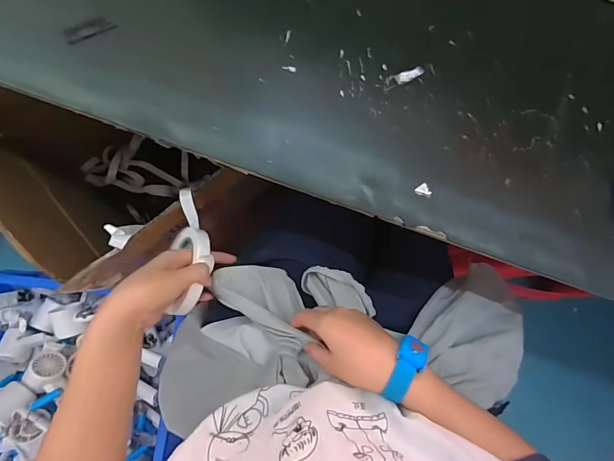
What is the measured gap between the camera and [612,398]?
3.638 ft

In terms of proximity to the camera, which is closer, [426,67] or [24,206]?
[426,67]

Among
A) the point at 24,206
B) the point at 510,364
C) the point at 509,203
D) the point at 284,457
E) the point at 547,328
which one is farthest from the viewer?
the point at 547,328

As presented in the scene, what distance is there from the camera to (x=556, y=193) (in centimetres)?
32.6

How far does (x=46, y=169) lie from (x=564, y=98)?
90.4cm

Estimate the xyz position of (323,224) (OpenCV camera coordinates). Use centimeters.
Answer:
(3.1, -1.0, 59.2)

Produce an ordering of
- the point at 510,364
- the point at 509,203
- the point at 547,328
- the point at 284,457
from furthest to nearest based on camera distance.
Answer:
the point at 547,328 → the point at 510,364 → the point at 509,203 → the point at 284,457

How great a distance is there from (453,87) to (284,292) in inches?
11.73

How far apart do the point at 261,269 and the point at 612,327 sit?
1.19 metres

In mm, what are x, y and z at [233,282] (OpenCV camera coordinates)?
(-84, 61, 422)

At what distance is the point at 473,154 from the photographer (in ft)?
1.08

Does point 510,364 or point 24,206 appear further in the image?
point 24,206

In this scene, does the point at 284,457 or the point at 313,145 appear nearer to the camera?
the point at 284,457

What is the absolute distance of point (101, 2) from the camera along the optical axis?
342mm

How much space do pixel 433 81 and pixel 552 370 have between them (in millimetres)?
1489

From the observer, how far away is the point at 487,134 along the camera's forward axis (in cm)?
32.9

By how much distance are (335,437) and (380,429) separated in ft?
0.17

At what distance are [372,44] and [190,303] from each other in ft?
1.13

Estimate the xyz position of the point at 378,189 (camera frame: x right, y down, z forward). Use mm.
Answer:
(69, -39, 331)

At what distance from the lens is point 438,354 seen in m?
0.42

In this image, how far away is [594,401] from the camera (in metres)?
1.18

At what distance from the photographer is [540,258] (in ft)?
1.05

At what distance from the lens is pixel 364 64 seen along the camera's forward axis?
0.34 meters
